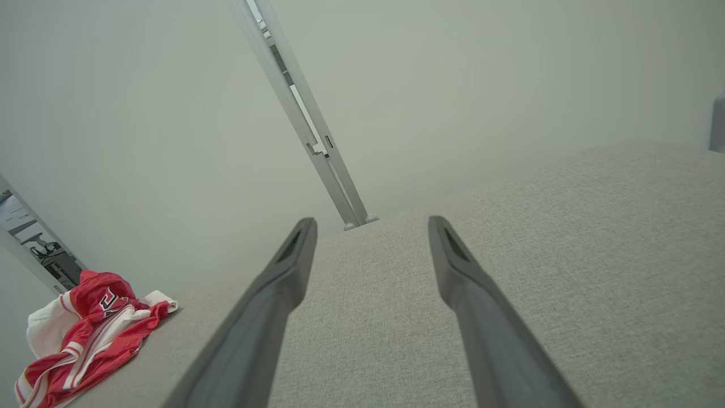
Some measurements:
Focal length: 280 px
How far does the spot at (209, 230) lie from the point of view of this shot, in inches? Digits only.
34.5
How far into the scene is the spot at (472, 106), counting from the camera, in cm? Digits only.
66.7
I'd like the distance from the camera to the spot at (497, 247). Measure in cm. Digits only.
31.0
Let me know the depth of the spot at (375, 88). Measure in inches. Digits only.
26.2
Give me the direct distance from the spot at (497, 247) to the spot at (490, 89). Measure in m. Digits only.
0.486
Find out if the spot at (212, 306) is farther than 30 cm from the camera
yes
